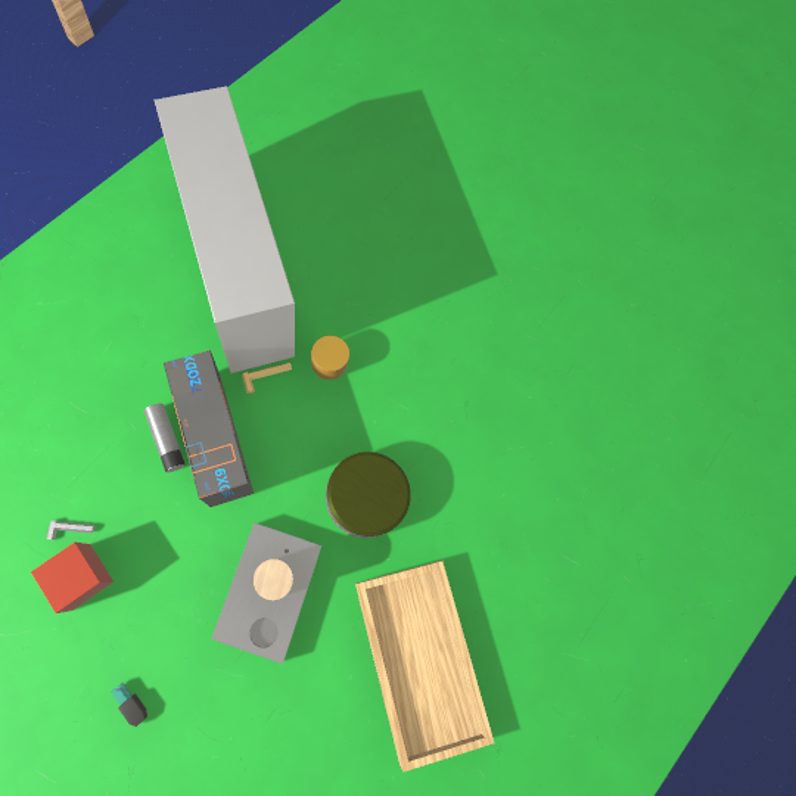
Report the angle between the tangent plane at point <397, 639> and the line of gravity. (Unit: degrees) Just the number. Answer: 90
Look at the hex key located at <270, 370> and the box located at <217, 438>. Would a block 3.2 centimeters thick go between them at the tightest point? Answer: no
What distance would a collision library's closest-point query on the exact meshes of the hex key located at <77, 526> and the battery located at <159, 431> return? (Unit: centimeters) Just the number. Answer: 8.6
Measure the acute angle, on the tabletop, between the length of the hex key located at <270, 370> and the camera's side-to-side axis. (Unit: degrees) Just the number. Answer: 19
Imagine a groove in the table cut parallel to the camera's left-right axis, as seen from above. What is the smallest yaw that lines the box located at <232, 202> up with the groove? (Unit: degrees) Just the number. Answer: 71
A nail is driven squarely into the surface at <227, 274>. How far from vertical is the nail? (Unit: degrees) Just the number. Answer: 0
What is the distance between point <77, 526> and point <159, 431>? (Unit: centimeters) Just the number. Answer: 12.3
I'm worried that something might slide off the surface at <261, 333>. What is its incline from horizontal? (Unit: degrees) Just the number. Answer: 90
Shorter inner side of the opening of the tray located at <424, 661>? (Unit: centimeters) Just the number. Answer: 7.6
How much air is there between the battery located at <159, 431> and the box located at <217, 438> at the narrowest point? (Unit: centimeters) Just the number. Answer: 1.2
